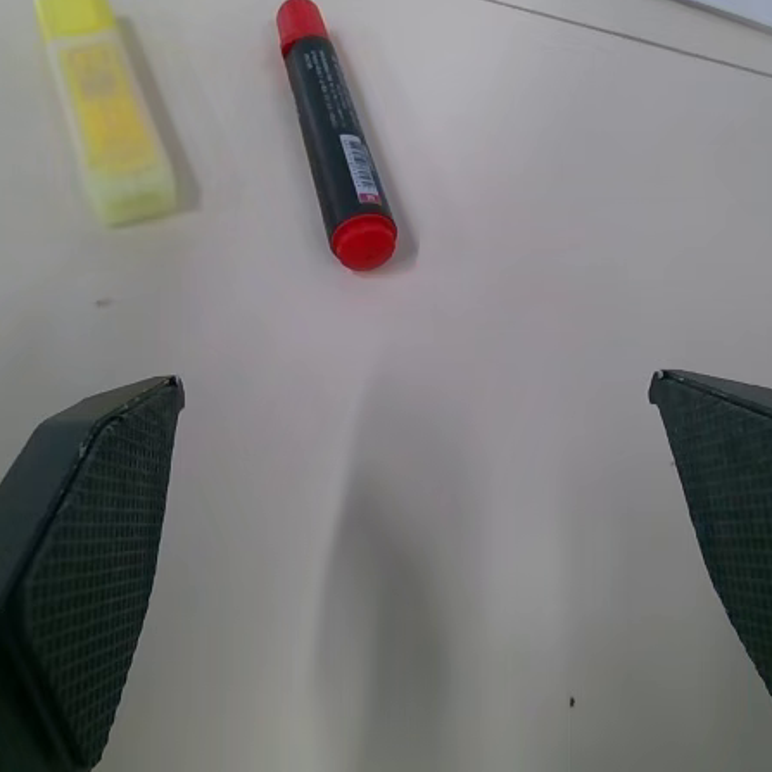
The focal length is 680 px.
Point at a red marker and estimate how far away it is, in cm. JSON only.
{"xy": [354, 206], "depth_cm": 18.2}
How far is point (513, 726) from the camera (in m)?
0.128
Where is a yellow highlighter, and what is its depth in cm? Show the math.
Location: (120, 154)
Edge pixels: (64, 109), (139, 88)
Apparent span = √((139 - 64)² + (109 - 88)²) = 78 px
Actual span ≈ 2.4 cm
Depth = focal length · actual span / apparent span = 680 · 2.4 / 78 = 20.9 cm
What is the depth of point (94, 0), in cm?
23.0
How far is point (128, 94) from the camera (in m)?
0.213
